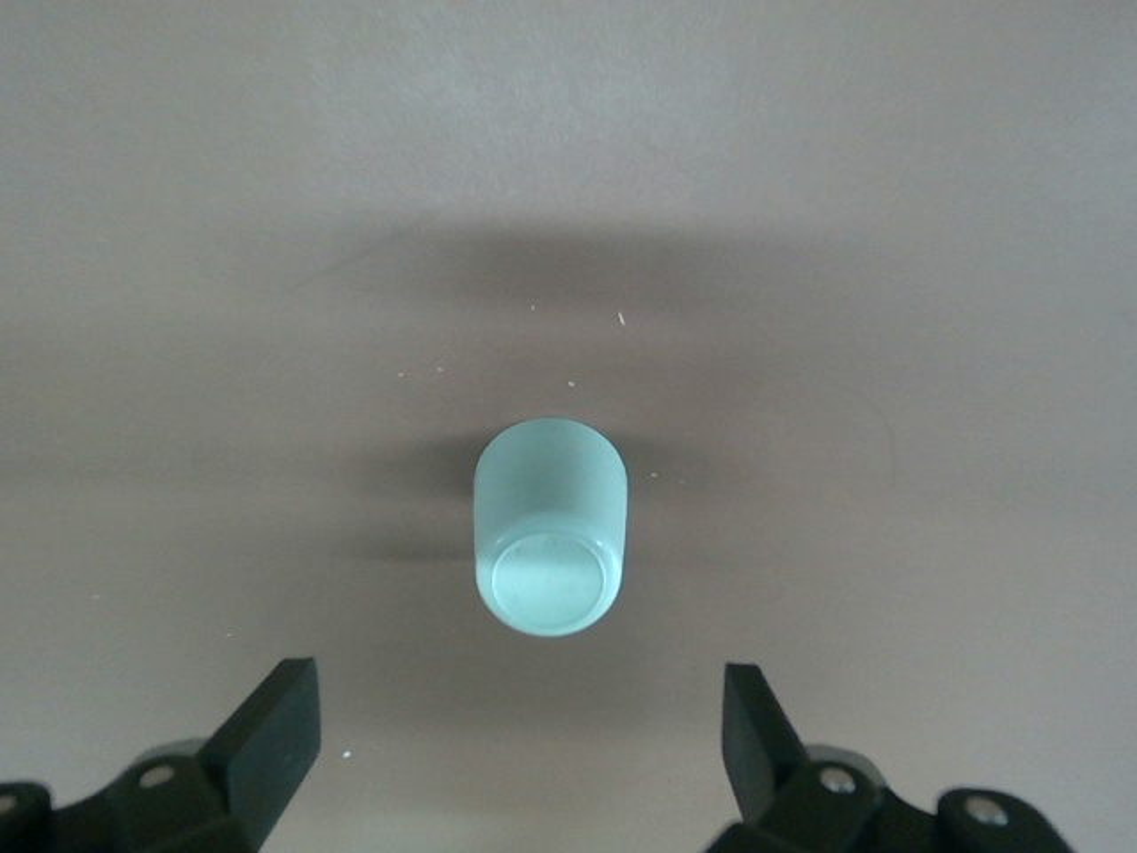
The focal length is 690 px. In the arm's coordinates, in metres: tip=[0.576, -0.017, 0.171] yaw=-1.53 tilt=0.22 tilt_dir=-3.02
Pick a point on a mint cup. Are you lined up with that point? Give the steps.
Mint cup: at (549, 551)
Going straight down, the gripper lands at: (536, 491)
Offset right in the image: about 0.005 m
Offset up in the image: about -0.016 m
Image right, in the arm's axes = (cos(yaw), sin(yaw)) = (cos(-1.53), sin(-1.53)) = (0.041, -0.999)
Image up, in the arm's axes = (-sin(yaw), cos(yaw)) = (0.999, 0.041)
Move = offset right * image right + offset up * image up = 0.005 * (0.041, -0.999) + (-0.016) * (0.999, 0.041) = (-0.016, -0.006) m
New position = tip + move = (0.576, -0.017) + (-0.016, -0.006) = (0.560, -0.023) m
Distance to move = sqrt((-0.016)^2 + (-0.006)^2) = 0.017 m
Lined up (within 0.02 m)? 0.017 < 0.02, so yes
